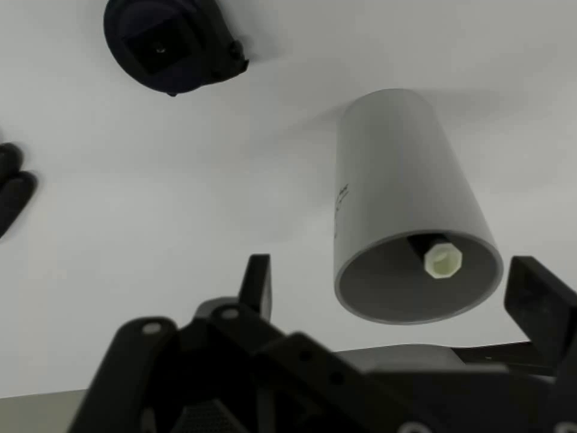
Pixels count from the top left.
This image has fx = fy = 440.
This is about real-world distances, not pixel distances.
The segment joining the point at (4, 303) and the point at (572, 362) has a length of 0.547 meters.
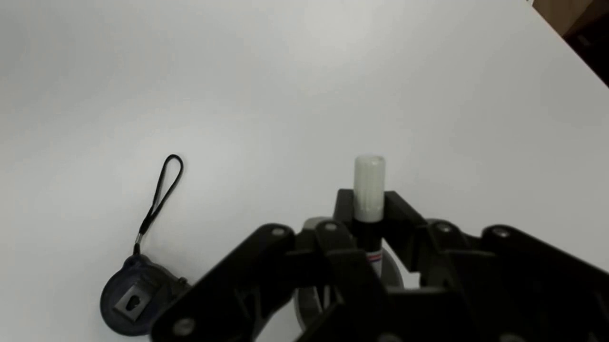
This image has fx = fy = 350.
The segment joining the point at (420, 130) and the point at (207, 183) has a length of 0.270 meters.
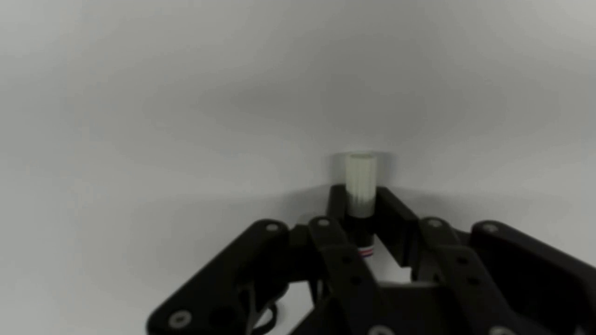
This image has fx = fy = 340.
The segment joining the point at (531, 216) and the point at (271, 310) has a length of 0.147 meters.
